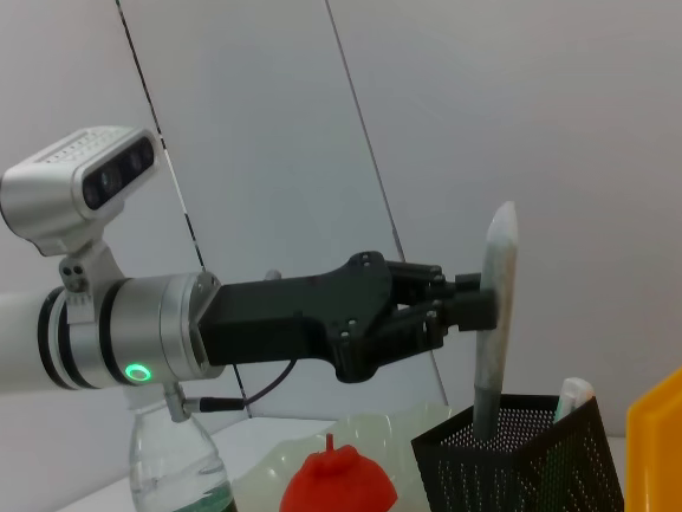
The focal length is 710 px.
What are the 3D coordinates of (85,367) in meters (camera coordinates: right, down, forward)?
(-0.130, 0.057, 0.366)

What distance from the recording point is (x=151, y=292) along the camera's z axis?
1.208 ft

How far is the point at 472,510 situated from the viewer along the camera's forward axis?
36.2 centimetres

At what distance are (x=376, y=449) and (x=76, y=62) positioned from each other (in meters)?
0.663

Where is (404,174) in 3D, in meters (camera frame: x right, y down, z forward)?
(0.062, -0.079, 0.692)

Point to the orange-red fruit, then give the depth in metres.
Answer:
[333, 492], 0.502 metres

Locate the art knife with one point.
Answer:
[491,364]

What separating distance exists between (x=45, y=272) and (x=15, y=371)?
56.3cm

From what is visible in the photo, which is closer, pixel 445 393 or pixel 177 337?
pixel 177 337

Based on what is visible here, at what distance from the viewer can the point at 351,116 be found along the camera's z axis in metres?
0.726

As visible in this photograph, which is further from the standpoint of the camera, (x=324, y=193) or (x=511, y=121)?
(x=324, y=193)

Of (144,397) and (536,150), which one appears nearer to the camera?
(144,397)

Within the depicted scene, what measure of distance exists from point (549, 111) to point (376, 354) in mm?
310

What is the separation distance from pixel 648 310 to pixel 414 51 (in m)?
0.297

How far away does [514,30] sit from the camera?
0.568 m

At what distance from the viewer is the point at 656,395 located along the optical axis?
0.323 meters

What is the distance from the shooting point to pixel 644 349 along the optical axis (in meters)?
0.558

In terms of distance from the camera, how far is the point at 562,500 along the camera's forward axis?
35.1cm

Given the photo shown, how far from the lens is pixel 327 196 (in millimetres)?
786

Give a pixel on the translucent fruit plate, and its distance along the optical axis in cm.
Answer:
(307, 471), 52.1 cm
